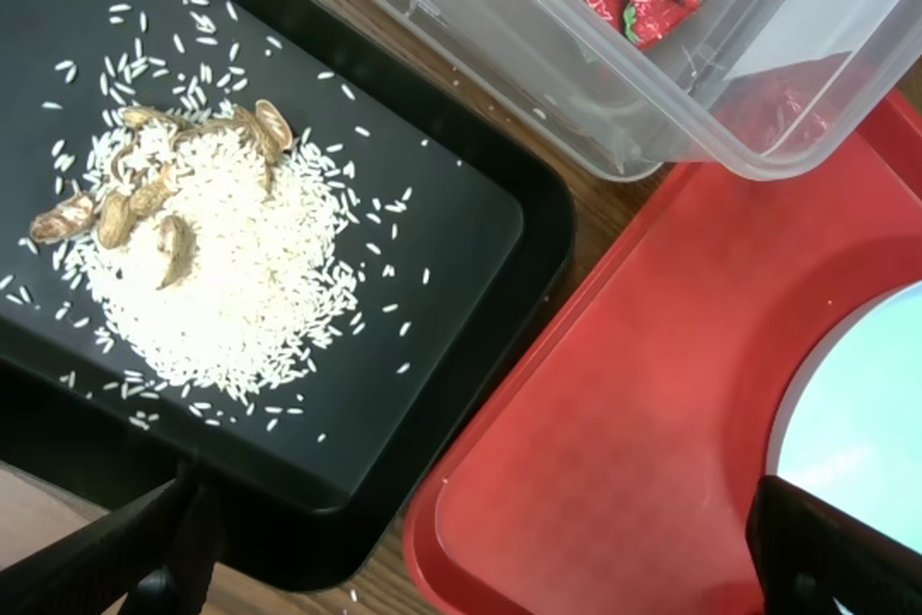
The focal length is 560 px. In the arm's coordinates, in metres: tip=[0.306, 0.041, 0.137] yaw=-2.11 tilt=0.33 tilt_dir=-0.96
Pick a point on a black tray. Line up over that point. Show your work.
Black tray: at (315, 496)
Going straight down, the gripper lands at: (435, 334)
Error right in the picture: about -0.053 m
Error up in the picture: about -0.073 m
Picture right, in the arm's axes = (cos(yaw), sin(yaw)) = (cos(-2.11), sin(-2.11)) = (-0.513, -0.858)
Picture up, in the arm's axes = (-sin(yaw), cos(yaw)) = (0.858, -0.513)
Move = error right * picture right + error up * picture up = -0.053 * (-0.513, -0.858) + (-0.073) * (0.858, -0.513) = (-0.035, 0.083) m
New position = tip + move = (0.306, 0.041) + (-0.035, 0.083) = (0.271, 0.124) m
Length of the move = sqrt((-0.035)^2 + 0.083^2) = 0.090 m
Lined up to begin with (within 0.02 m)? 0.090 >= 0.02, so no
